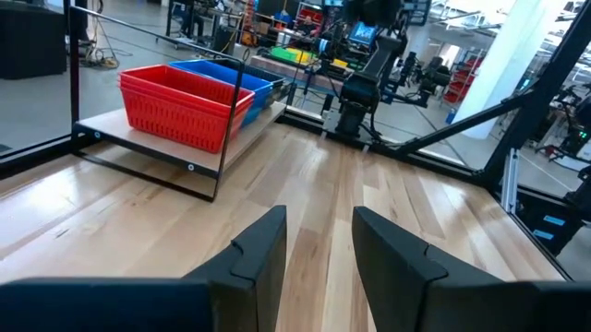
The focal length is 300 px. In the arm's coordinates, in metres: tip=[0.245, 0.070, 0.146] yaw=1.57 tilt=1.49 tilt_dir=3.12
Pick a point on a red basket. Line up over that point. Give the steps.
Red basket: pixel (177, 101)
Going straight down, the gripper lands: below the image
Offset right in the image ~ -0.153 m
Offset up in the image ~ 0.282 m
Image right, in the arm's axes = (cos(yaw), sin(yaw)) = (cos(1.57), sin(1.57)) = (0.001, 1.000)
Image up, in the arm's axes = (-sin(yaw), cos(yaw)) = (-1.000, 0.001)
Move = offset right * image right + offset up * image up = -0.153 * (0.001, 1.000) + 0.282 * (-1.000, 0.001) = (-0.282, -0.153) m
Goal = tip + move = (0.245, 0.070) + (-0.282, -0.153) = (-0.037, -0.083) m
Distance to move = sqrt((-0.282)**2 + (-0.153)**2) = 0.321 m
Lined up to begin with (within 0.02 m)? 0.321 >= 0.02, so no
